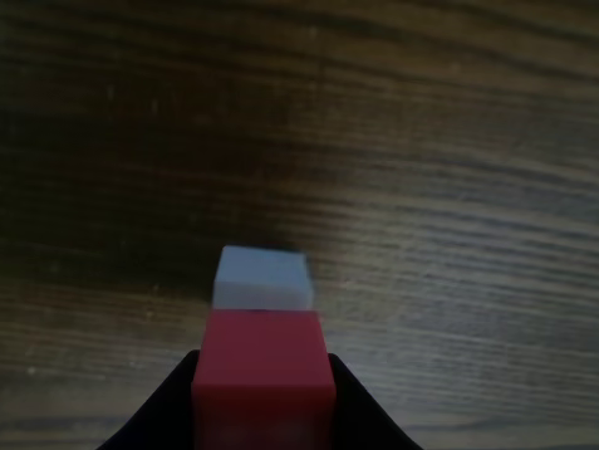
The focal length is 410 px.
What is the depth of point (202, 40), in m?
0.114
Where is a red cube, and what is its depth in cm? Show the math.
Pixel: (264, 389)
Edges: (194, 380), (333, 380)
Span in the image = 333 − 194 = 139 px
True span ≈ 2.6 cm
Distance from the camera = focal length × true span / span in the image = 410 × 2.6 / 139 = 7.7 cm
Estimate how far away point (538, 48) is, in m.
0.114
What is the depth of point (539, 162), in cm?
12.3
